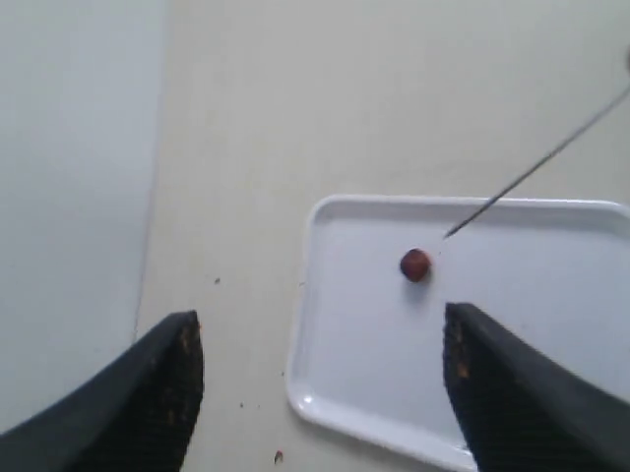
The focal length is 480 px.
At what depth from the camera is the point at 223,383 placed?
462mm

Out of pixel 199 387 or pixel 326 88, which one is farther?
pixel 326 88

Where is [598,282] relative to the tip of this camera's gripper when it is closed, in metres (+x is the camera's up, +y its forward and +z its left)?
(-0.014, 0.209, -0.190)

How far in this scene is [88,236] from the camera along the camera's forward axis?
499mm

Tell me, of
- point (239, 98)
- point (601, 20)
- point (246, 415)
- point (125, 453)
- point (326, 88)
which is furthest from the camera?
point (239, 98)

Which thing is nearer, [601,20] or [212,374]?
[601,20]

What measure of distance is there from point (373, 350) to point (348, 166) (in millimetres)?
164

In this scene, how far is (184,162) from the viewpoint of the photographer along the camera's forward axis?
0.56 meters

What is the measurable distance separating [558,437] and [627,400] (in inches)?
11.94

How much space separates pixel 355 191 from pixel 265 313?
143mm

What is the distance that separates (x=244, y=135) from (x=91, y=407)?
45.7 cm

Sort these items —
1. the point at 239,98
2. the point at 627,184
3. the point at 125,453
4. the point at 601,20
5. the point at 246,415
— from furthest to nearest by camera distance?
the point at 239,98, the point at 246,415, the point at 601,20, the point at 627,184, the point at 125,453

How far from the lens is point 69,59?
490 millimetres

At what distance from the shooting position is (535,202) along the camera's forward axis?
354 millimetres

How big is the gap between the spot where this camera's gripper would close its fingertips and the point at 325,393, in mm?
312

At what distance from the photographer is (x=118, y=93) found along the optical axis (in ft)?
1.78

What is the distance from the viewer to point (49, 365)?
459 millimetres

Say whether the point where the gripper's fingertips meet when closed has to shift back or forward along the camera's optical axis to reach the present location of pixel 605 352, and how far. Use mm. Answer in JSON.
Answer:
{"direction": "forward", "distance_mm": 199}

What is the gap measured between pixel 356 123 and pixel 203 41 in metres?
0.25

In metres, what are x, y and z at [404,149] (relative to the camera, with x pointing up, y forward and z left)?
(0.056, 0.421, -0.079)

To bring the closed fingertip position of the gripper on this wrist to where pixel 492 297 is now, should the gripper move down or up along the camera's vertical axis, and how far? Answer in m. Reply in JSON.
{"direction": "down", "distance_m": 0.030}

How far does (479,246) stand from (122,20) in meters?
0.46

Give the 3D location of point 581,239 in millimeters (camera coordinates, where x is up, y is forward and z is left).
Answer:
(-18, 339, -186)

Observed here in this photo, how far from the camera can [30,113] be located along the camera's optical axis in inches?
17.72

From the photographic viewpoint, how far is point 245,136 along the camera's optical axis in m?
0.52

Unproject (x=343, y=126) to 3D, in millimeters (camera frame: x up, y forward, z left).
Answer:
(83, 458, -29)

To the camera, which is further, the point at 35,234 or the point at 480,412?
the point at 35,234
